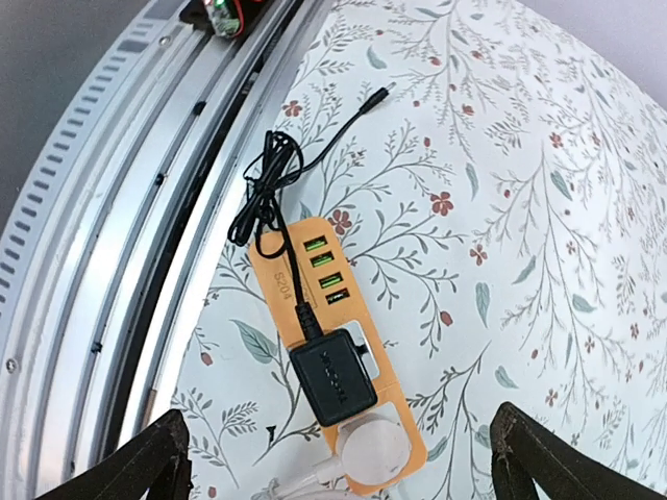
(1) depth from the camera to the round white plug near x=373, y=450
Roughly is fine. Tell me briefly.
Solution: Close to 0.16m.
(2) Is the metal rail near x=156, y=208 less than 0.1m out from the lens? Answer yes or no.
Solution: No.
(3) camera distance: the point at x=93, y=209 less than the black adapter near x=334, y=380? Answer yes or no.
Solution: No.
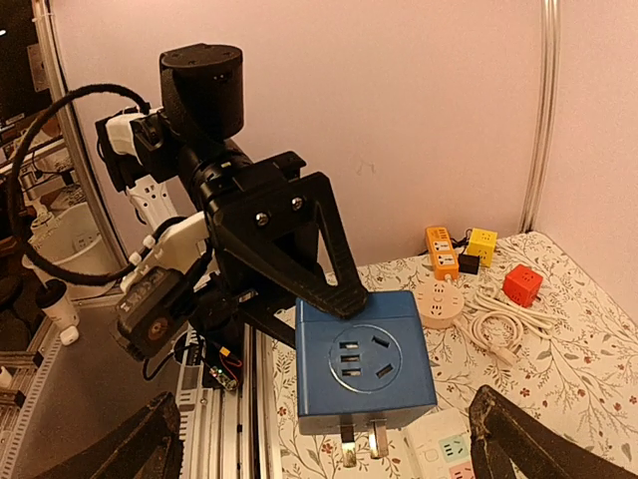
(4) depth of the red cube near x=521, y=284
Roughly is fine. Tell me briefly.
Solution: Close to 0.54m.
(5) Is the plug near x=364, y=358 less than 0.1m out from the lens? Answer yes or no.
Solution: No.
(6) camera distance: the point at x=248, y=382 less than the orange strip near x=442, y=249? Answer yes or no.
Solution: Yes.
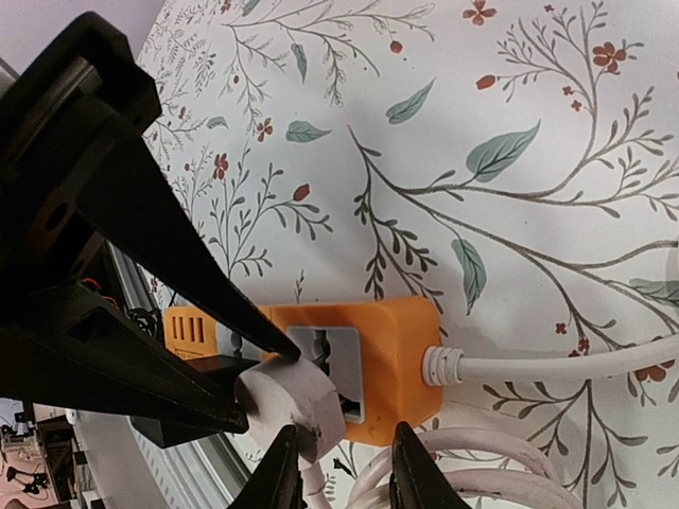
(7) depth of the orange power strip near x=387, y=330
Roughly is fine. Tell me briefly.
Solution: Close to 0.11m.
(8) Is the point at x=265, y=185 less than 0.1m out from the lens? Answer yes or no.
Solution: No.
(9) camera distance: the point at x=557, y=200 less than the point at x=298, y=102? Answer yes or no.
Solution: Yes.
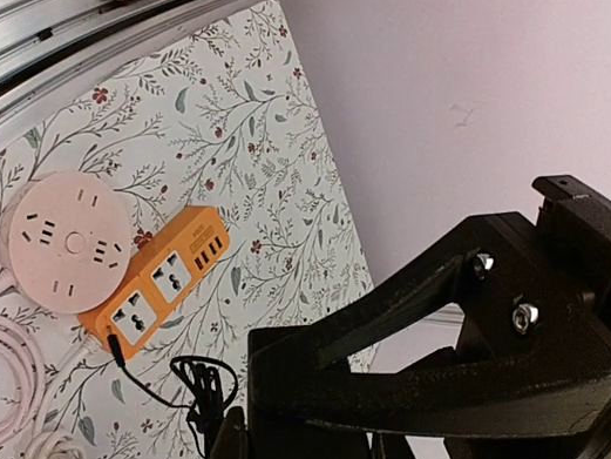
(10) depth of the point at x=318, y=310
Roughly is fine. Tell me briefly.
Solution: Close to 0.61m.
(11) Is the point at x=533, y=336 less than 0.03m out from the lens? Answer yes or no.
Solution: No.
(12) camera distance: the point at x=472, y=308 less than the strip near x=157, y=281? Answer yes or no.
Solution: Yes.
